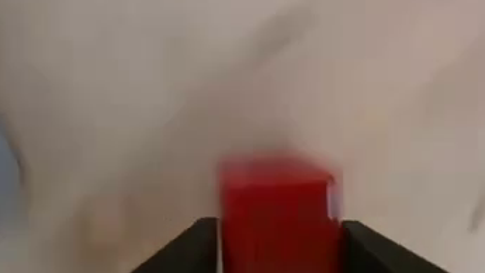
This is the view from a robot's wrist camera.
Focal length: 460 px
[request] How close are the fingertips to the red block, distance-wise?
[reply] 11 mm
